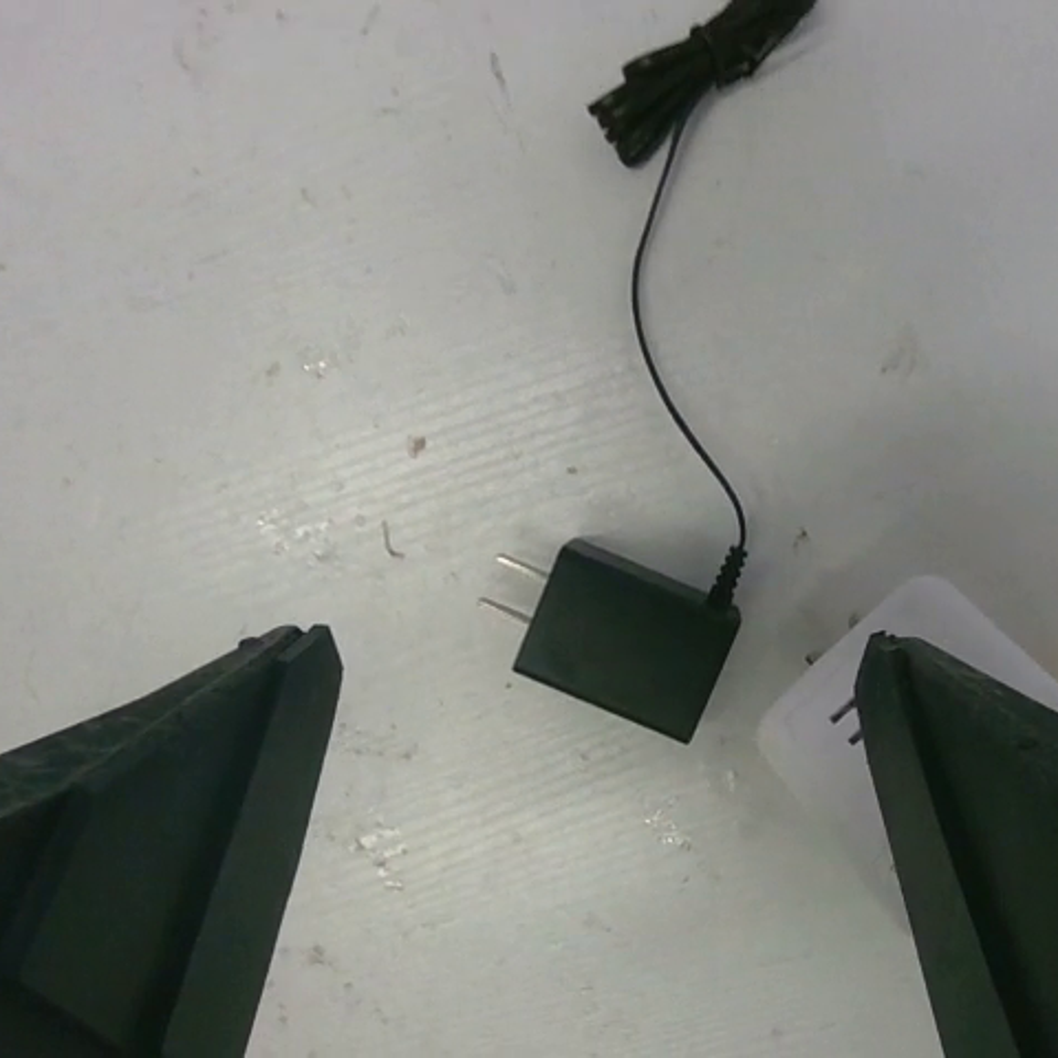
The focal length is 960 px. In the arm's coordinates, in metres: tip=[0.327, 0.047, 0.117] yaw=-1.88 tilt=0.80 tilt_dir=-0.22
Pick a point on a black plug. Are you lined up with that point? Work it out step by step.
Black plug: pixel (629, 640)
Where the gripper would land if lowered vertically: (631, 577)
Gap right in the image ≈ -0.001 m
Gap up in the image ≈ -0.015 m
Image right, in the arm's axes = (cos(yaw), sin(yaw)) = (cos(-1.88), sin(-1.88)) = (-0.304, -0.953)
Image up, in the arm's axes = (-sin(yaw), cos(yaw)) = (0.953, -0.304)
Move = gap right · image right + gap up · image up = -0.001 · (-0.304, -0.953) + (-0.015) · (0.953, -0.304) = (-0.014, 0.006) m
Goal = tip + move = (0.327, 0.047) + (-0.014, 0.006) = (0.313, 0.053) m
Distance to move = √((-0.014)² + 0.006²) = 0.015 m
Lined up (within 0.02 m)? 0.015 < 0.02, so yes
